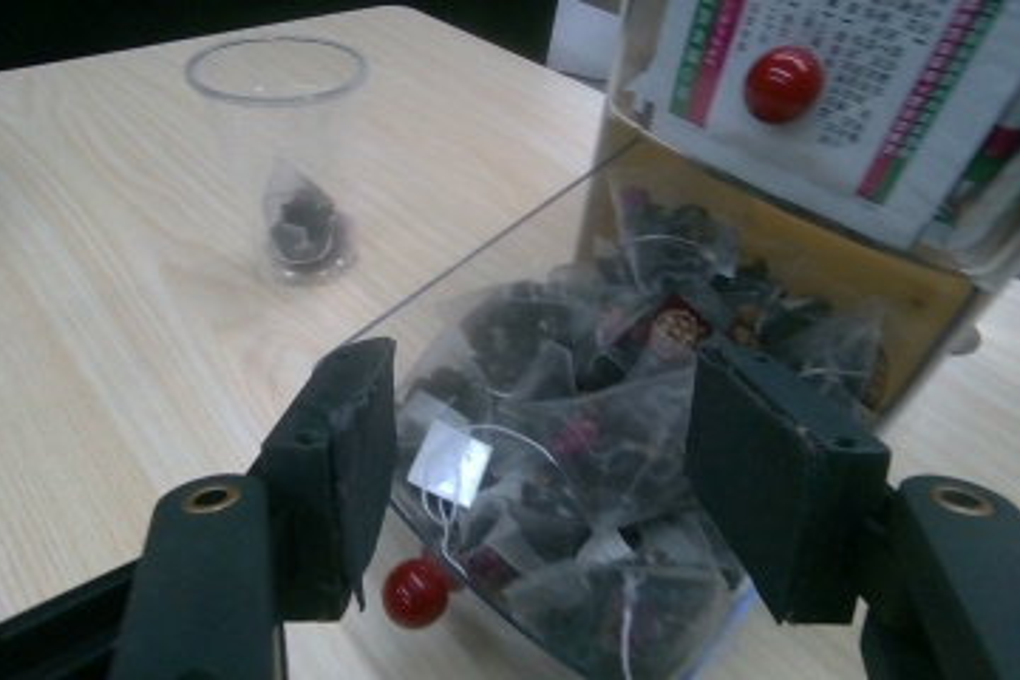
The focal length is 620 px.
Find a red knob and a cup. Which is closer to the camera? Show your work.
Red knob: pixel (786, 77), depth: about 14.3 cm
Cup: pixel (281, 80), depth: about 27.6 cm
Depths: 14.3 < 27.6
Closer: red knob
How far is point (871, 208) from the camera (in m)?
0.155
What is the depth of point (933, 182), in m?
0.144
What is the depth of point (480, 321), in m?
0.209
